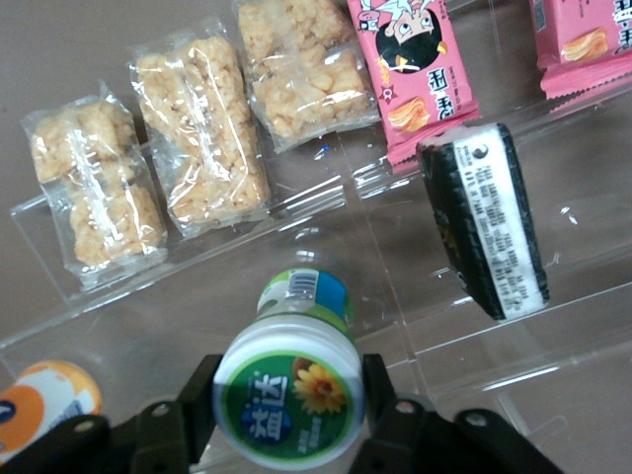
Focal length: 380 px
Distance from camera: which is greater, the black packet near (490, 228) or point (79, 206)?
point (79, 206)

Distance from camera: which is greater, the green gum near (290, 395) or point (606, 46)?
point (606, 46)

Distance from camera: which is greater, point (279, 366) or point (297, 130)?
point (297, 130)

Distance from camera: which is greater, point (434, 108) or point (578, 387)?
point (578, 387)

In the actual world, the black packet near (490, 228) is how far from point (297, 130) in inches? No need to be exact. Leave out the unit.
5

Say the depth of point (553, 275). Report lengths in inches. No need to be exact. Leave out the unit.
11

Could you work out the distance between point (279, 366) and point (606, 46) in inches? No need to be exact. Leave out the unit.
9

